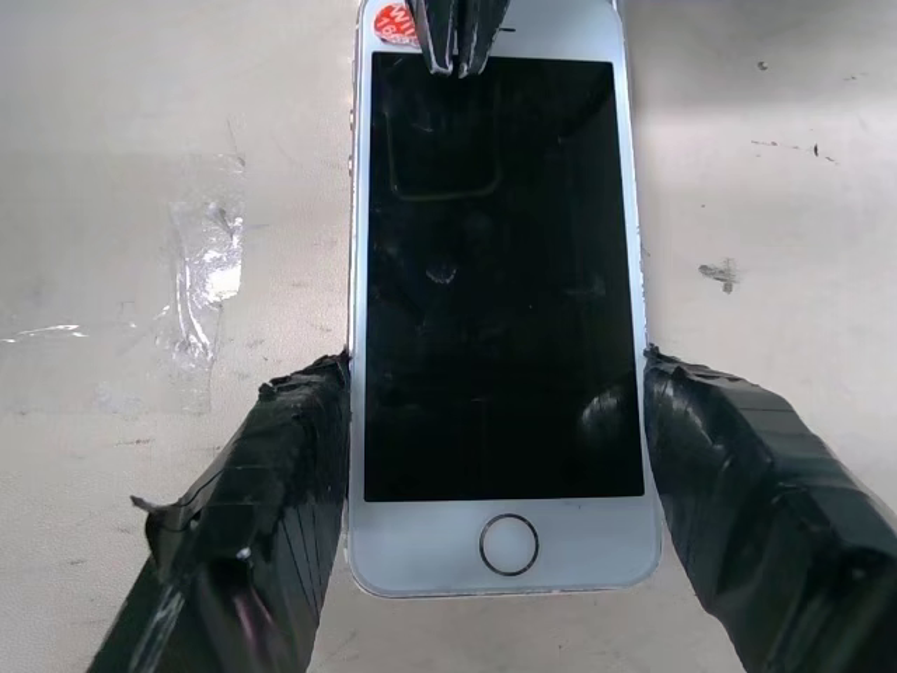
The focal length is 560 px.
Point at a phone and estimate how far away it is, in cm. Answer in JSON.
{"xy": [491, 281], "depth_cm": 10.2}
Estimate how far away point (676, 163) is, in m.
0.123
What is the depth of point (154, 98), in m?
0.120
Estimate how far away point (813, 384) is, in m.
0.118
